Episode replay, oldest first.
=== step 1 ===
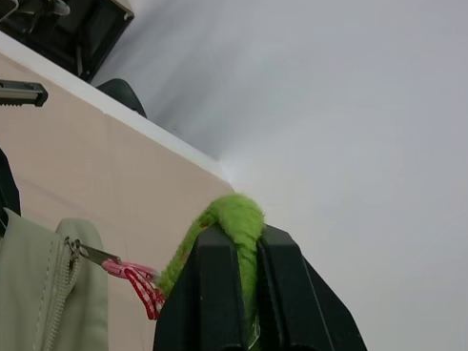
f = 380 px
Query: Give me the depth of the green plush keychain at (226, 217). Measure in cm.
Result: 8.4 cm.
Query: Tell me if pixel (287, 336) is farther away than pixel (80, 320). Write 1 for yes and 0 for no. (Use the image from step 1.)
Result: 0
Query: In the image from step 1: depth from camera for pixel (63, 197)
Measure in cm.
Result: 45.0 cm.
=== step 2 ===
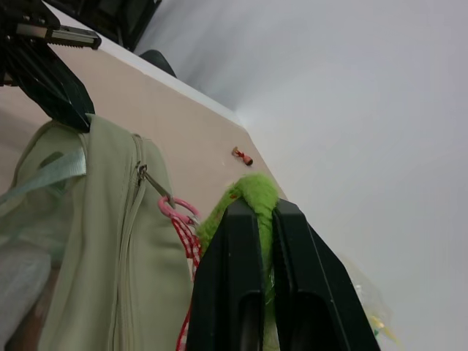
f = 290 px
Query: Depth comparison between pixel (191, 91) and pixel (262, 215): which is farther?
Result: Pixel (191, 91).
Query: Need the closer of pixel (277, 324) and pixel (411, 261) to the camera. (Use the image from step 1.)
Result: Pixel (277, 324).
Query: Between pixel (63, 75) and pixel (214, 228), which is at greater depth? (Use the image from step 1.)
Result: Pixel (63, 75).
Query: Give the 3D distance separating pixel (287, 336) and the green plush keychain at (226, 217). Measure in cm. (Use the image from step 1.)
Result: 3.1 cm.
